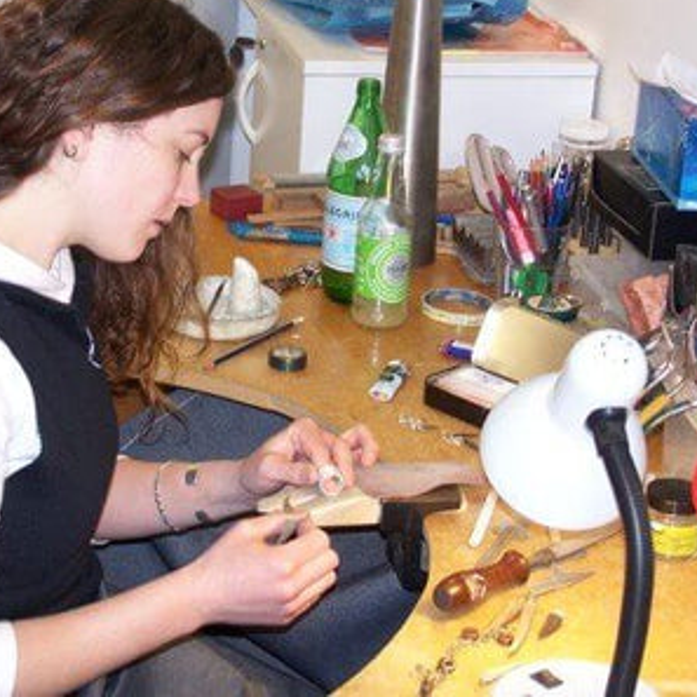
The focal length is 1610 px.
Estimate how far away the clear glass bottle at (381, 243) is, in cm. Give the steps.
Opposite edges: (392, 133), (377, 329)
Physical size across the view ≈ 21.5 cm
Size in pixels = sqrt((392 - 377)^2 + (329 - 133)^2) = 197 px
Distance = focal length * physical size / size in pixels = 1610 * 21.5 / 197 = 175.7 cm
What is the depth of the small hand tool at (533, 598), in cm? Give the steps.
Opposite edges: (483, 636), (574, 570)
Physical size across the view ≈ 9.1 cm
Size in pixels = sqrt((574 - 483)^2 + (636 - 570)^2) = 112 px
Distance = focal length * physical size / size in pixels = 1610 * 9.1 / 112 = 130.8 cm
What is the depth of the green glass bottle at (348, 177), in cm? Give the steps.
Opposite edges: (369, 77), (327, 296)
Physical size across the view ≈ 25.8 cm
Size in pixels = sqrt((369 - 327)^2 + (296 - 77)^2) = 223 px
Distance = focal length * physical size / size in pixels = 1610 * 25.8 / 223 = 186.3 cm
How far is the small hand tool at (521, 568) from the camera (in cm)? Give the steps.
Opposite edges: (440, 613), (618, 527)
Physical size across the view ≈ 16.0 cm
Size in pixels = sqrt((618 - 440)^2 + (613 - 527)^2) = 198 px
Distance = focal length * physical size / size in pixels = 1610 * 16.0 / 198 = 130.1 cm
